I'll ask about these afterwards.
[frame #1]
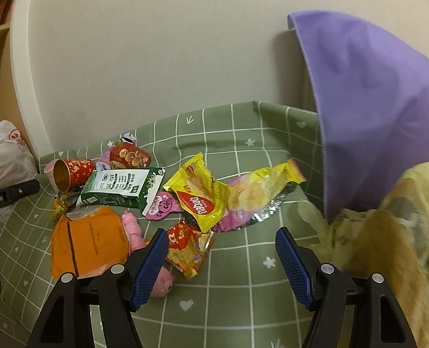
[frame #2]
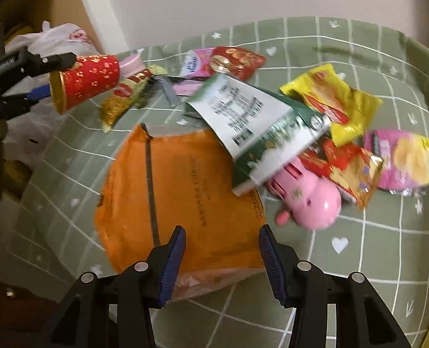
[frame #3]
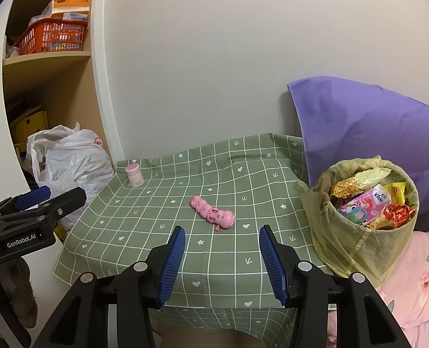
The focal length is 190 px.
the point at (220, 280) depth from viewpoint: 296 mm
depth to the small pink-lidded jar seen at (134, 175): 588 mm
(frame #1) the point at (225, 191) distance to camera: 249 mm
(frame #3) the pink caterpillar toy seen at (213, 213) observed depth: 408 mm
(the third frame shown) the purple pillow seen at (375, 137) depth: 384 mm
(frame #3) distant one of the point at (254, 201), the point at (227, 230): The point at (254, 201)
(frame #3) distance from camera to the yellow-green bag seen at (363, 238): 199 mm
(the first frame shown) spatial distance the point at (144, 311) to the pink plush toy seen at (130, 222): 128 mm
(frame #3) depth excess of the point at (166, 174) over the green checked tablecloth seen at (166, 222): 198 mm
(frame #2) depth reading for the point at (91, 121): 305 mm
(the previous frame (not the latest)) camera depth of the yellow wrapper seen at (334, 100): 160 mm
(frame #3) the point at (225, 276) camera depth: 297 mm
